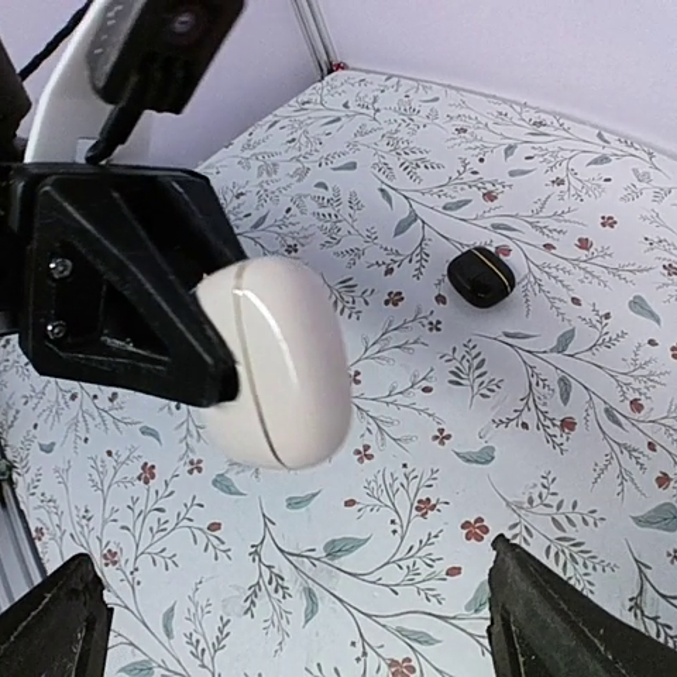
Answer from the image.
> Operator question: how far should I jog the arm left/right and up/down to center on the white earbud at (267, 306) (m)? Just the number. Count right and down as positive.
(-0.006, -0.048)
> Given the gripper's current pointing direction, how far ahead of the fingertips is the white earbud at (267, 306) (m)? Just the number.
0.037
